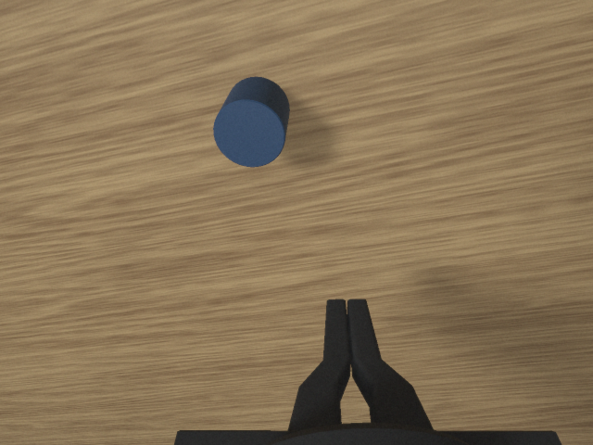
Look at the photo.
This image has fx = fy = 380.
**Measure how far point (412, 146) and the cylinder near (253, 122) are from each other. A rough figure will do.**
Roughly 7 centimetres.

**How distant is point (68, 102) from point (381, 79)? A rough figure will do.**
Roughly 13 centimetres.

**Could you estimate how far the cylinder near (253, 122) is from the camera? A rough figure will do.**
Roughly 13 centimetres.

**I want to know how far point (54, 413) is from the camera. A rough figure will do.**
Roughly 32 centimetres.

**At what distance from the camera does point (588, 130) appear? A rough figure will do.**
Roughly 15 centimetres.

